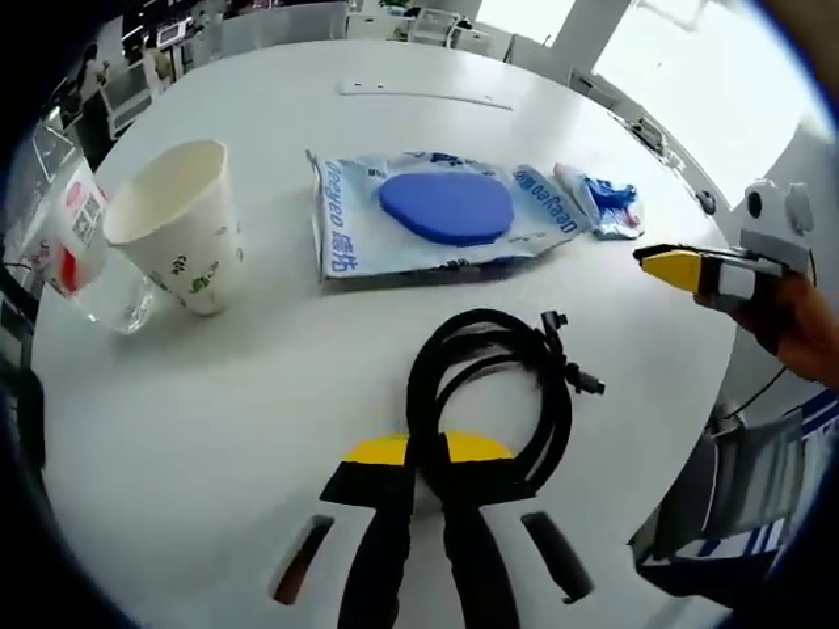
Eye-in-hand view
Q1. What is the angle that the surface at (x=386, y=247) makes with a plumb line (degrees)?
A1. 86°

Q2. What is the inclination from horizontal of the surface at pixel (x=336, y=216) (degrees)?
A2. 18°

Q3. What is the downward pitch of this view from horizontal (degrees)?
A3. 62°

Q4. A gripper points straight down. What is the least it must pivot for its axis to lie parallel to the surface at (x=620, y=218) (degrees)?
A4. 76°

